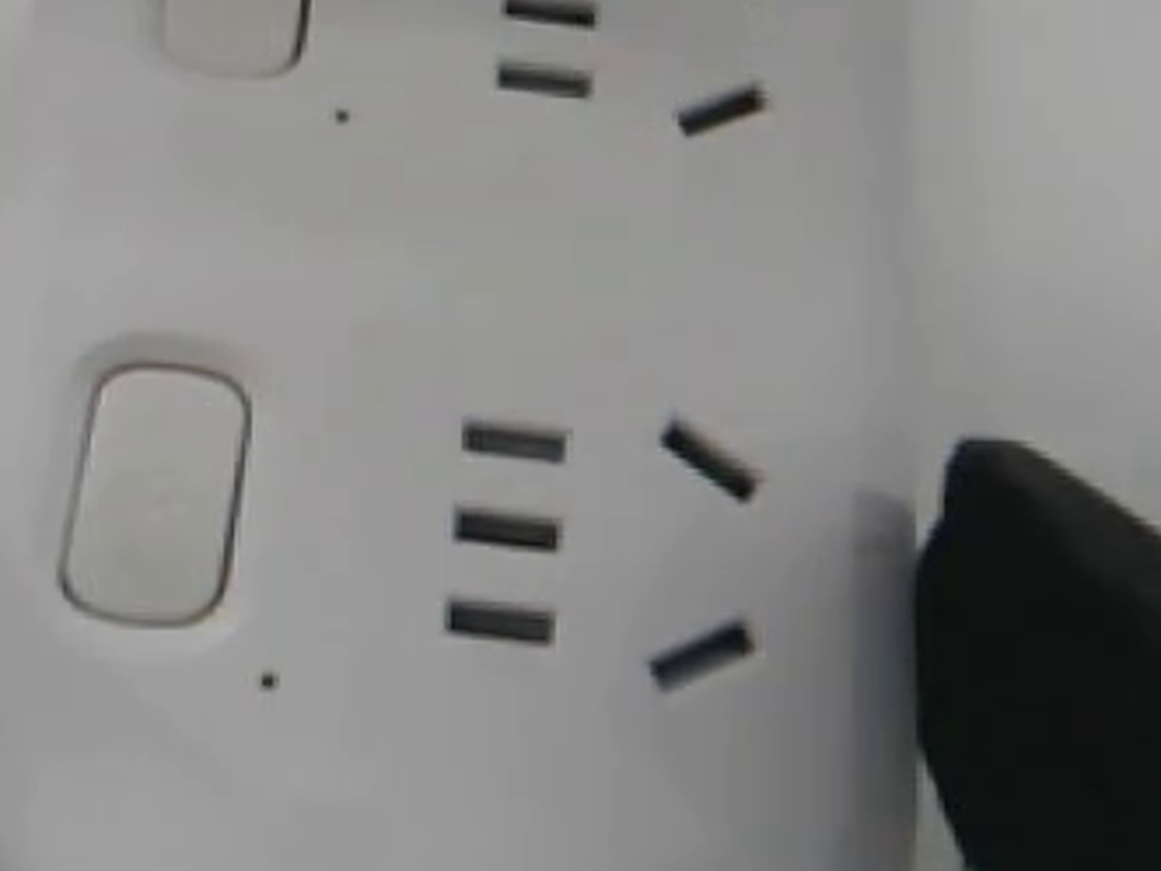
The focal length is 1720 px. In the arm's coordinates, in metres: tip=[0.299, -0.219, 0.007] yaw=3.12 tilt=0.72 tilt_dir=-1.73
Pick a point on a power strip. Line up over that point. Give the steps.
Power strip: pixel (445, 229)
Going straight down, the gripper lands at: (423, 647)
Error right in the picture ~ 0.000 m
Error up in the picture ~ 0.027 m
Picture right, in the arm's axes = (cos(yaw), sin(yaw)) = (cos(3.12), sin(3.12)) = (-1.000, 0.022)
Picture up, in the arm's axes = (-sin(yaw), cos(yaw)) = (-0.022, -1.000)
Move = error right * picture right + error up * picture up = 0.000 * (-1.000, 0.022) + 0.027 * (-0.022, -1.000) = (-0.001, -0.027) m
New position = tip + move = (0.299, -0.219) + (-0.001, -0.027) = (0.298, -0.246) m
Length of the move = sqrt((-0.001)**2 + (-0.027)**2) = 0.027 m
Already lined up (within 0.02 m)? 0.027 >= 0.02, so no
